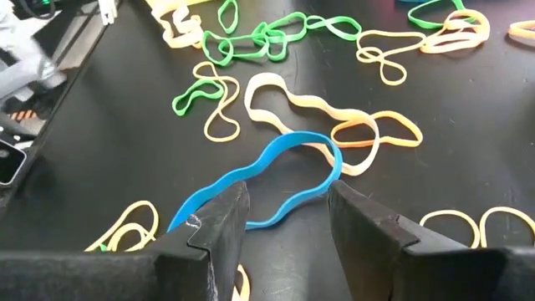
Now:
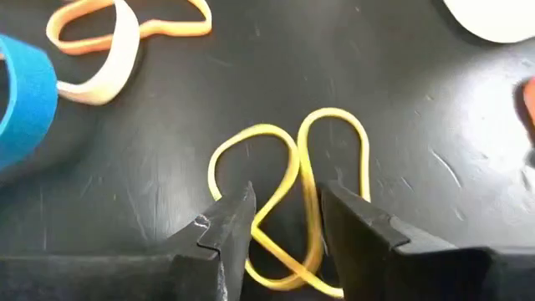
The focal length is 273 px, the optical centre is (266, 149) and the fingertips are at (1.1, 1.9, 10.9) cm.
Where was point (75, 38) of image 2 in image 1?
[343, 140]
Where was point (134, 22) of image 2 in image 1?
[378, 135]
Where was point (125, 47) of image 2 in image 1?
[375, 148]
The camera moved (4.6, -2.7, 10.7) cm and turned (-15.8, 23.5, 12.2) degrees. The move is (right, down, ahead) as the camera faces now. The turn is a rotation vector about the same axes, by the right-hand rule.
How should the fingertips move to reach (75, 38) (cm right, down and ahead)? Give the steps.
Match in image 1: (343, 140)
Lens distortion: small
With the camera's turn undone = (343, 140) rotated by (15.8, -23.5, -12.2) degrees = (218, 58)
Parallax in x = 218 − 75 = 143 px
Pixels from centre = 218 − 266 = -48 px
Depth = (focal length × move right − pixels from centre × move ahead) / parallax = (273 × 4.6 − (-48) × 10.7) / 143 = (1255.8 − (-513.6)) / 143 = 1769.4 / 143 = 12.4 cm
Right of the camera = (x − centre x) × depth / focal length = (75 − 266) × 12.4 / 273 = -8.7 cm
Down from the camera = (y − centre y) × depth / focal length = (38 − 149) × 12.4 / 273 = -5.0 cm
Offset = (right, down, depth) − fingertips = (-8.7, -5.0, 12.4) − (1.1, 1.9, 10.9) = (-9.8, -6.9, 1.5) cm
Between the fingers? no
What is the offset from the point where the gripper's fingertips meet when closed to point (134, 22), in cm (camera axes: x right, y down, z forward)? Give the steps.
Match in image 1: (378, 135)
Lens distortion: small
With the camera's turn undone = (378, 135) rotated by (15.8, -23.5, -12.2) degrees = (250, 48)
Parallax in x = 250 − 134 = 116 px
Pixels from centre = 250 − 266 = -16 px
Depth = (focal length × move right − pixels from centre × move ahead) / parallax = (273 × 4.6 − (-16) × 10.7) / 116 = (1255.8 − (-171.2)) / 116 = 1427 / 116 = 12.3 cm
Right of the camera = (x − centre x) × depth / focal length = (134 − 266) × 12.3 / 273 = -5.9 cm
Down from the camera = (y − centre y) × depth / focal length = (22 − 149) × 12.3 / 273 = -5.7 cm
Offset = (right, down, depth) − fingertips = (-5.9, -5.7, 12.3) − (1.1, 1.9, 10.9) = (-7.0, -7.6, 1.4) cm
Between the fingers? no
